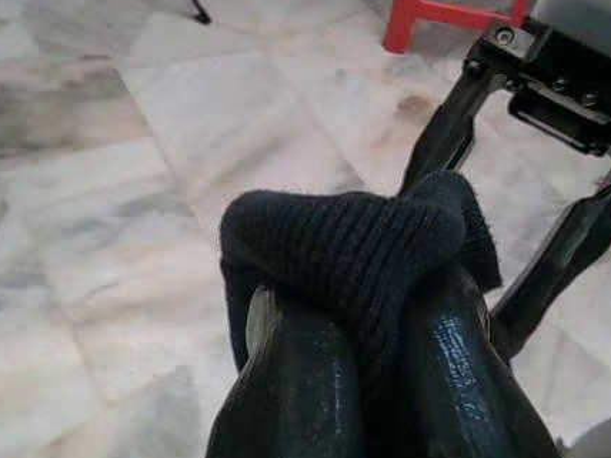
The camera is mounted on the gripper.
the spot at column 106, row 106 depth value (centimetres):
120
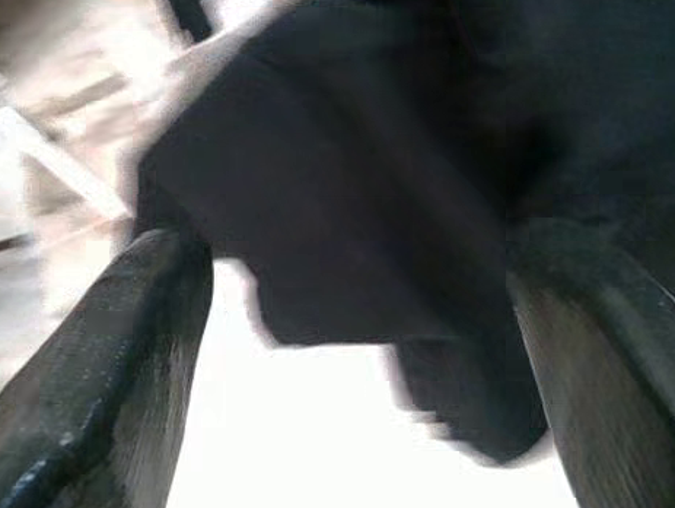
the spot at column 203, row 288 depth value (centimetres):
9
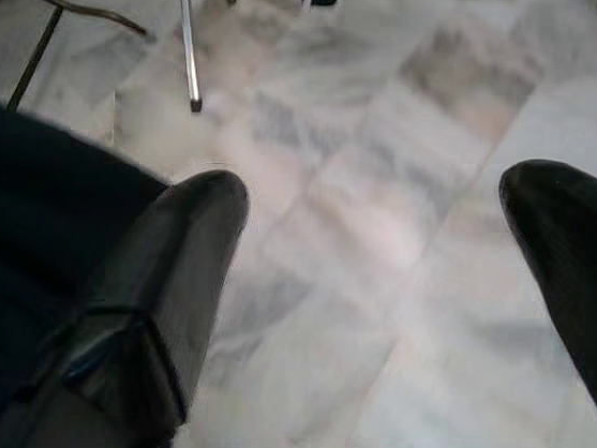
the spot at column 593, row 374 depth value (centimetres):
7
